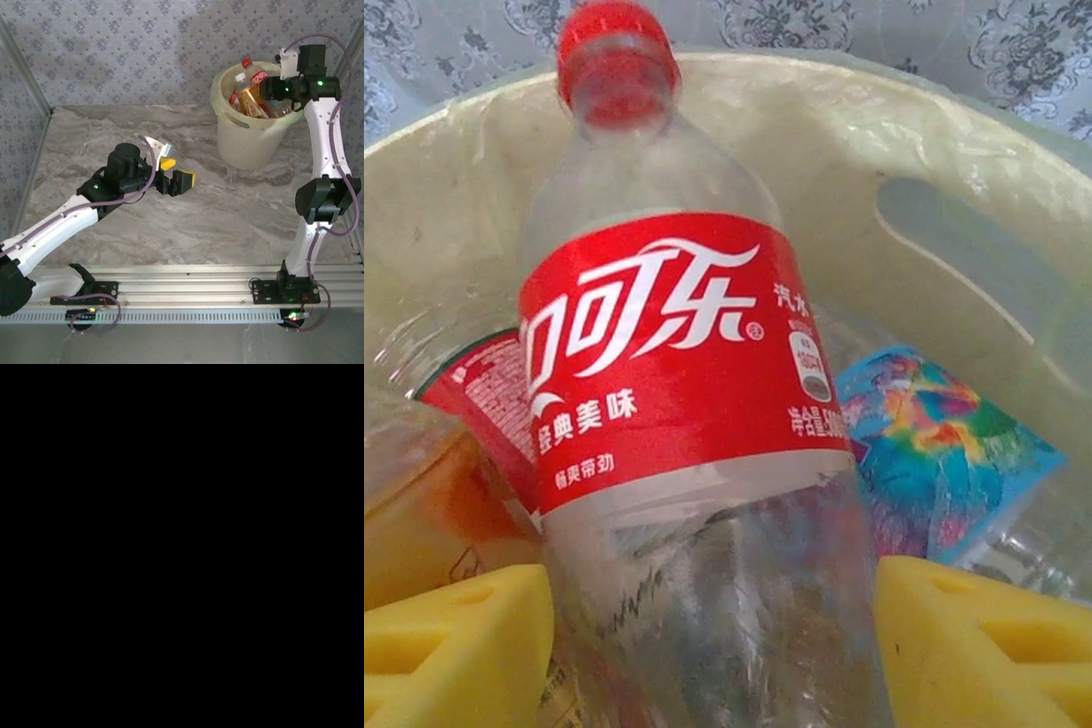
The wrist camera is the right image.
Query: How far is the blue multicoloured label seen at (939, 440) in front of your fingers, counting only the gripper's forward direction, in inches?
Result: 1.7 in
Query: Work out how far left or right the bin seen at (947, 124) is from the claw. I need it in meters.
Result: right: 0.063 m
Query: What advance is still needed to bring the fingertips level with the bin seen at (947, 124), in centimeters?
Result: 9.8 cm
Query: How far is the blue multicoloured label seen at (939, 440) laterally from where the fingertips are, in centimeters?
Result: right: 5.2 cm
